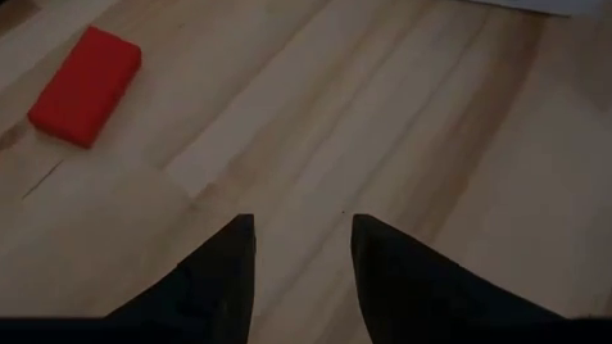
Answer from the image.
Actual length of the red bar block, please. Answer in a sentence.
The object referred to as the red bar block is roughly 6 cm long.
